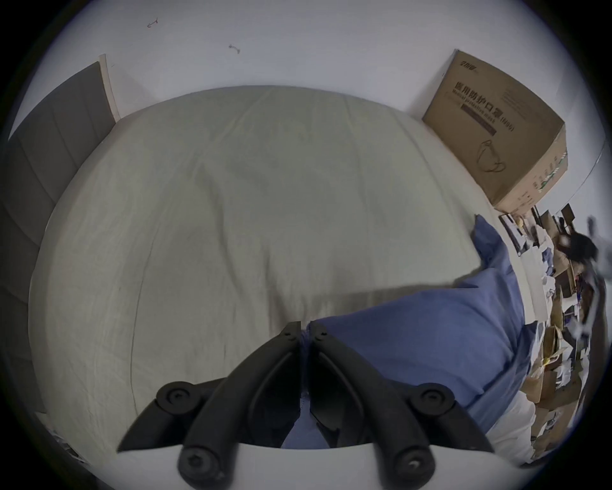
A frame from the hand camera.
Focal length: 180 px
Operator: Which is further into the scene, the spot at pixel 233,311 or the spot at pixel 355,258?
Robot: The spot at pixel 355,258.
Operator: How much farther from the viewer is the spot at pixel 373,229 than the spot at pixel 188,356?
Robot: 104 millimetres farther.
